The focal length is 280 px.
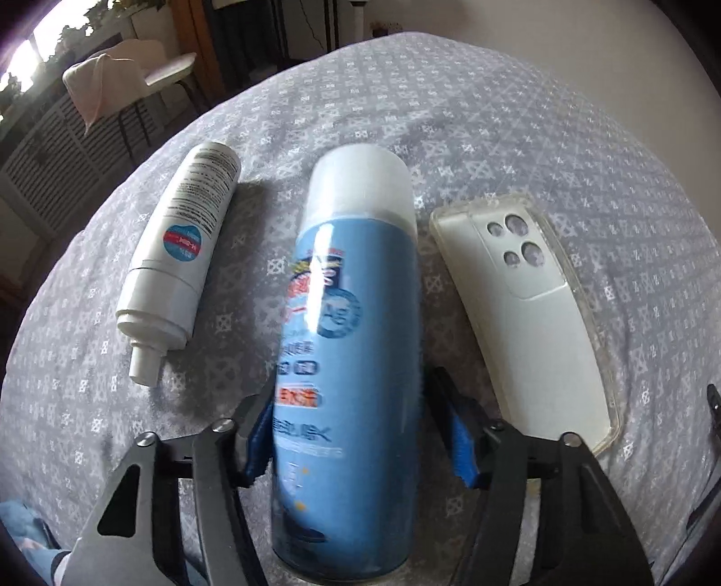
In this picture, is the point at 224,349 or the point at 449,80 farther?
the point at 449,80

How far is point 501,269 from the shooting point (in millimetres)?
134

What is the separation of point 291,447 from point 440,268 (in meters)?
0.107

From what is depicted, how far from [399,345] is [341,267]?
0.031 meters

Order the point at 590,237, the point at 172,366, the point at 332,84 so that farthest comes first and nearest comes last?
the point at 332,84 → the point at 590,237 → the point at 172,366

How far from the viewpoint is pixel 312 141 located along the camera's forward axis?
0.182m

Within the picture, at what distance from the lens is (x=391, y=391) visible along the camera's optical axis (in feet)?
0.256

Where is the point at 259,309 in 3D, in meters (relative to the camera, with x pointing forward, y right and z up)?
(0.127, -0.047, -0.006)

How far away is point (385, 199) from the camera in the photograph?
0.336 ft

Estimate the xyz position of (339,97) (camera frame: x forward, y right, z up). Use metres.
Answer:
(0.217, -0.016, 0.194)

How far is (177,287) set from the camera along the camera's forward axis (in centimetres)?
11.0

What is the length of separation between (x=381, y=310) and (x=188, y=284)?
0.095 m

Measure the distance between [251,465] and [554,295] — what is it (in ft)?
0.532

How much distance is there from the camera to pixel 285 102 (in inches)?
8.69

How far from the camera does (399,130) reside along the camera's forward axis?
185 millimetres

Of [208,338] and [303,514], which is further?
[208,338]

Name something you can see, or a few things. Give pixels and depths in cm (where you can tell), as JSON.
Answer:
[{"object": "clear phone case", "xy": [540, 316]}, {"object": "grey patterned cloth", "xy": [518, 135], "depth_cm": 19.3}, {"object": "blue spray can", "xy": [347, 361], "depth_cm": 7.9}, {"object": "white bottle", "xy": [180, 256], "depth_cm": 11.5}]

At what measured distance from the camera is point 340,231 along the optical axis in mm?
95
